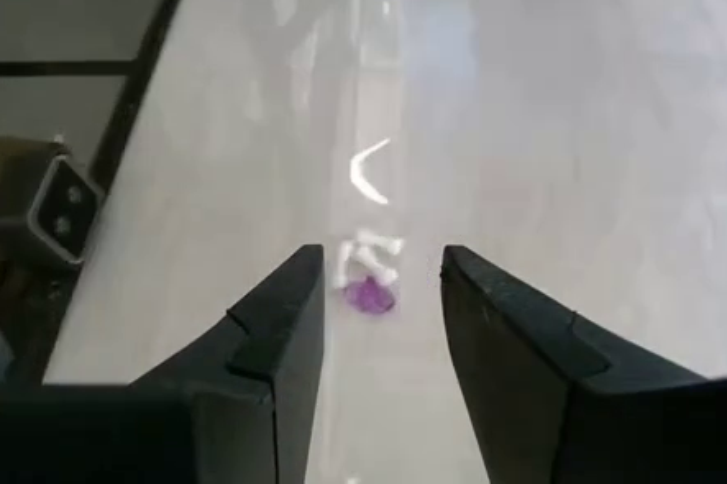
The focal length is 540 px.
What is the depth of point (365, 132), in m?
0.314
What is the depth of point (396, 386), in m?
0.227
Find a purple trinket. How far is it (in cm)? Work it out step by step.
Location: (370, 297)
Endpoints: (351, 283), (389, 311)
Span in the image = √((389 − 351)² + (311 − 283)²) = 47 px
Actual span ≈ 2.2 cm
Distance = focal length × actual span / span in the image = 540 × 2.2 / 47 = 25.3 cm
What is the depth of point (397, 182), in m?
0.290
